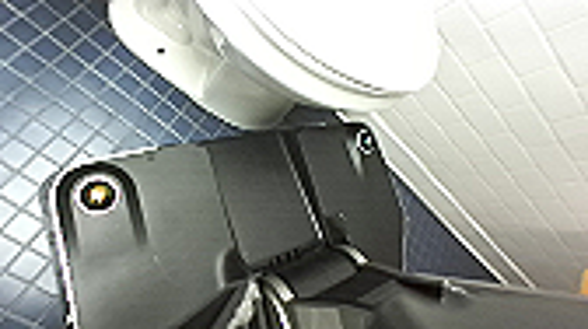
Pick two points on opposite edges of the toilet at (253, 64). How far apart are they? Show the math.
Actual size: about 64.7 cm
Opposite edges: (148, 64), (435, 64)
Apparent size = 435 - 148 = 287 px
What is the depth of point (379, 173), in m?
0.735
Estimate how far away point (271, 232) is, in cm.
58.0
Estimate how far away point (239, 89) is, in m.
0.729
